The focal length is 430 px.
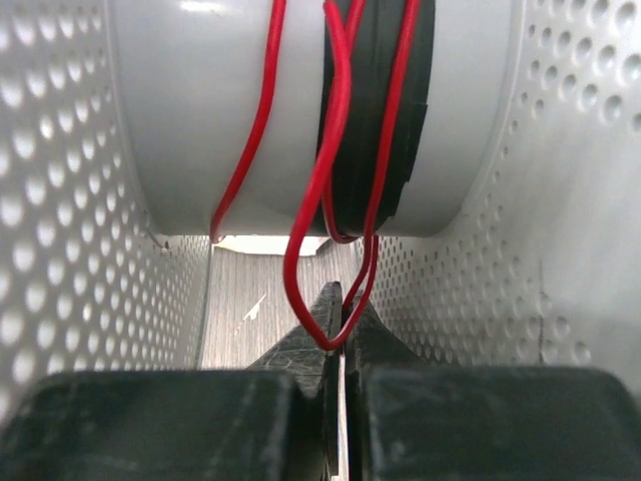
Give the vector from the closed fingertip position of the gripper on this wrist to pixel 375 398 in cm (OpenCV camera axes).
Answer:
(-0.4, -0.8, -11.5)

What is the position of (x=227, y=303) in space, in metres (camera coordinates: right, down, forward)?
(-0.070, 0.048, 0.340)

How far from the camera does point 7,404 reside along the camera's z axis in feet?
0.214

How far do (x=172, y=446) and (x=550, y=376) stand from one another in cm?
3.0

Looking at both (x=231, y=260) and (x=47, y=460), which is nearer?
(x=47, y=460)

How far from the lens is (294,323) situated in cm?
29.2

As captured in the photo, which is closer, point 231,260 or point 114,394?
point 114,394

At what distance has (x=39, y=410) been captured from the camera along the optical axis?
0.113 ft

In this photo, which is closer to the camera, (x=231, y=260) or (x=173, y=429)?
(x=173, y=429)

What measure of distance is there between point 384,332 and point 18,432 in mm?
77

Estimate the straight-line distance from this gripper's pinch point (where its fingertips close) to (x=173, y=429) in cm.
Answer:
11.8

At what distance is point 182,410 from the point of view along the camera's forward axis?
0.034m

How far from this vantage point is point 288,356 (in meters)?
0.087

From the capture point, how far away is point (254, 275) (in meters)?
0.339

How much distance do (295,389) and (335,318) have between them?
0.074 m

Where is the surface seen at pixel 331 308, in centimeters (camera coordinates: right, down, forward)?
(0.3, 1.9, 12.0)

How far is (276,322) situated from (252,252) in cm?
6.6

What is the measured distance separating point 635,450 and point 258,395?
2.8 centimetres

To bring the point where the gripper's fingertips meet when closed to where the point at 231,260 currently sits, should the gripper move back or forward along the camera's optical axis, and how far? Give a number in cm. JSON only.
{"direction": "forward", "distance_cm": 21.6}

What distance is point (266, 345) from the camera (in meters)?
0.296

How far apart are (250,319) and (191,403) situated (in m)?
0.290

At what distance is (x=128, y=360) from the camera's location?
104 mm

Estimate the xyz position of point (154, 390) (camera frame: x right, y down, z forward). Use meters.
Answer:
(-0.013, 0.012, 0.035)

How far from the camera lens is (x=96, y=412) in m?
0.034
